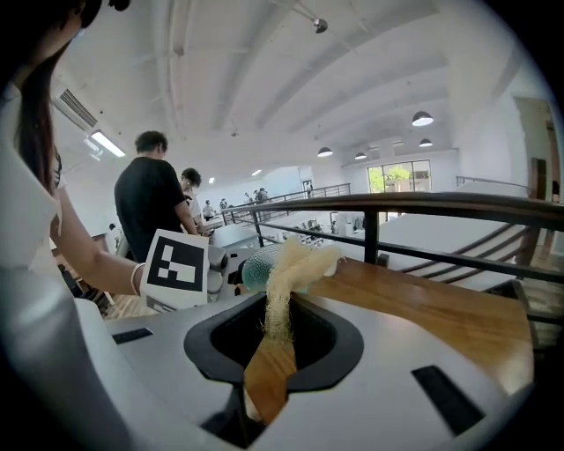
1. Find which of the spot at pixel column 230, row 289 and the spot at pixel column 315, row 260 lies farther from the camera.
The spot at pixel column 230, row 289.
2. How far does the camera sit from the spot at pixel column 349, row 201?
57.7 centimeters.
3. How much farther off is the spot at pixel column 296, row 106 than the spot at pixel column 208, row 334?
268.6 centimeters.
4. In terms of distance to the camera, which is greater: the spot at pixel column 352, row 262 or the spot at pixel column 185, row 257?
The spot at pixel column 352, row 262.
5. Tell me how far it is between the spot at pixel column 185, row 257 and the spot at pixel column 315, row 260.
12.9 centimeters.
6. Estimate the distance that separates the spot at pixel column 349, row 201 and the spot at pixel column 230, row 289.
61.0 centimeters.
